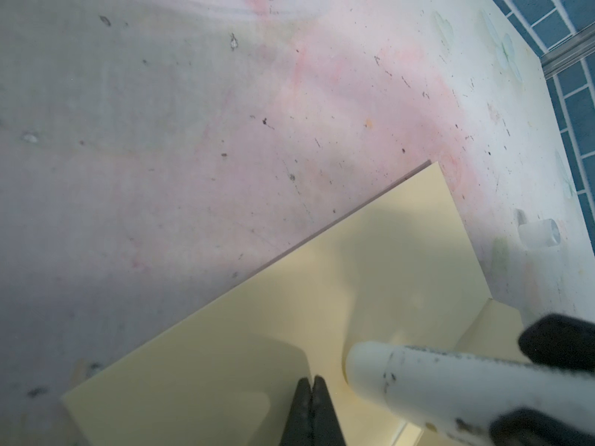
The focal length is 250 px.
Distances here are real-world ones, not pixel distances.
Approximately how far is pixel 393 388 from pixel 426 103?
0.668 feet

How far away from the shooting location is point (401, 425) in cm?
11.4

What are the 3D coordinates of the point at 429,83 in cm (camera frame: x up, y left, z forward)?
(11.1, -11.4, 21.9)

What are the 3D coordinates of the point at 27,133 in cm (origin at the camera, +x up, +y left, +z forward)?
(2.4, 7.7, 7.8)

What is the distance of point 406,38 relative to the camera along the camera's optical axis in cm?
21.5

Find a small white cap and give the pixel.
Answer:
[537, 233]

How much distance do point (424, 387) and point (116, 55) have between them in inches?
5.86

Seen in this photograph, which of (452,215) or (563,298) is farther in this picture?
(563,298)

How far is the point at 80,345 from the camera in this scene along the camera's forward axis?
0.070 metres

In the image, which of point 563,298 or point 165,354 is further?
point 563,298

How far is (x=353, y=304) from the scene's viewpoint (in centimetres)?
11.8

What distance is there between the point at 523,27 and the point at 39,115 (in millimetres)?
683

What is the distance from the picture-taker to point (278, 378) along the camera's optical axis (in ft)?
0.303

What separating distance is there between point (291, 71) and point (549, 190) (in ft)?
1.339

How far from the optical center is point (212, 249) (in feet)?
0.307

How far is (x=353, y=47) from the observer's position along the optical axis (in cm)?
17.2

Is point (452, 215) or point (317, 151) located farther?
point (452, 215)

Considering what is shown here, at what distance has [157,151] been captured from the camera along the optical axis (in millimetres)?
94
